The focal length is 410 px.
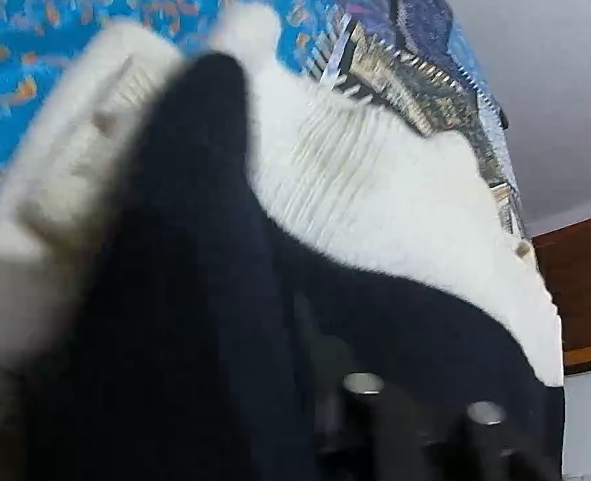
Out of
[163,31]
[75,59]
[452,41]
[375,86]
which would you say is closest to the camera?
[75,59]

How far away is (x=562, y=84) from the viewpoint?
54.95 inches

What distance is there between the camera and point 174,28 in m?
0.164

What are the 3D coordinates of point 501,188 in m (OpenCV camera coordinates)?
(0.200, -0.045, 0.359)

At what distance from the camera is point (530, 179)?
193.5 centimetres

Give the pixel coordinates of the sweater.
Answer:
[162, 341]

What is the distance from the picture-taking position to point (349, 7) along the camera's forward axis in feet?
1.215

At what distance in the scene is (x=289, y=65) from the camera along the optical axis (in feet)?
0.686

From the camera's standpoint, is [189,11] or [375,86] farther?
[375,86]

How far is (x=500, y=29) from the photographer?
1.276 metres

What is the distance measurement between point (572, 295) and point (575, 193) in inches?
22.36

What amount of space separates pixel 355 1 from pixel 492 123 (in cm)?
33.0

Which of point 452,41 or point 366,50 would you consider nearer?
point 366,50

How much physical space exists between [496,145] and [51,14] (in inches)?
24.05

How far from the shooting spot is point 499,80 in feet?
4.837

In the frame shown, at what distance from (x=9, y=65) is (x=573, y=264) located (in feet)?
7.925

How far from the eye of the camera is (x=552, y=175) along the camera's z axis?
6.136 feet

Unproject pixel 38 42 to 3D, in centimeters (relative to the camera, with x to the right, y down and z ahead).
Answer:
(-9.5, -7.4, 11.9)
